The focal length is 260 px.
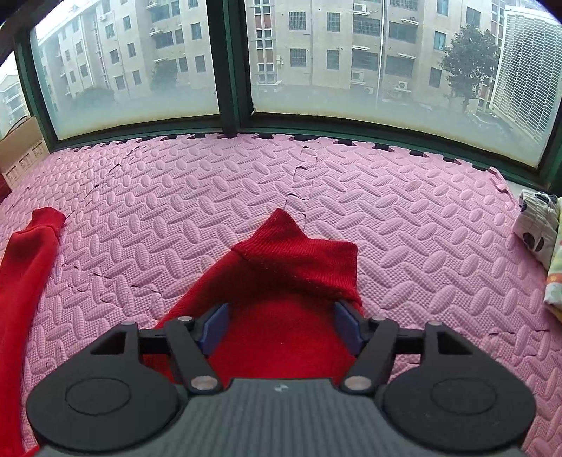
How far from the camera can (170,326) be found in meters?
0.088

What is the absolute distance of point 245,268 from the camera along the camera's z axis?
0.527 ft

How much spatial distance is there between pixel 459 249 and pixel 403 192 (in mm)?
89

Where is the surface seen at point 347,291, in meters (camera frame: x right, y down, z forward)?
(0.042, 0.030, 0.159)

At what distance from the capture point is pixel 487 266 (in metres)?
0.182

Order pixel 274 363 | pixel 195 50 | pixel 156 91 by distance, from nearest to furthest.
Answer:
pixel 274 363, pixel 195 50, pixel 156 91

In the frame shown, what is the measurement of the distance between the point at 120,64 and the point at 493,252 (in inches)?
25.71

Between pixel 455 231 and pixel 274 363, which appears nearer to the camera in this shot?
pixel 274 363

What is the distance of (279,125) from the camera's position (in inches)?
14.81

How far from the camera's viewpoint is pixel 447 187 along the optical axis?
10.40 inches

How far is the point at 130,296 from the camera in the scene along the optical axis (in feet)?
0.594

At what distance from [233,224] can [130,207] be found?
13.4 cm

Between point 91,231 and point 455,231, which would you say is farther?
point 91,231

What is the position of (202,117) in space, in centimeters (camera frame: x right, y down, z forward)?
(-13.7, -22.1, 40.9)

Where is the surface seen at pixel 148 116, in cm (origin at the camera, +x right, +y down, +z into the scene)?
(-26.5, -25.5, 43.0)

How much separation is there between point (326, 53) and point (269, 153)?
18.1 cm

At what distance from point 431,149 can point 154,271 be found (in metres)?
0.398

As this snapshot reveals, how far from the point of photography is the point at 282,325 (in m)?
0.153

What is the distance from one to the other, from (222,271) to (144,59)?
45.3 centimetres

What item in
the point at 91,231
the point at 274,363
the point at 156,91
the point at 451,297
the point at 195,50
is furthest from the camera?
the point at 156,91

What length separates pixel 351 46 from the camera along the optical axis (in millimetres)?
285

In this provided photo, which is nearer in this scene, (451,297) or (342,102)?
(451,297)

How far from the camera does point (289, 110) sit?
1.257 ft
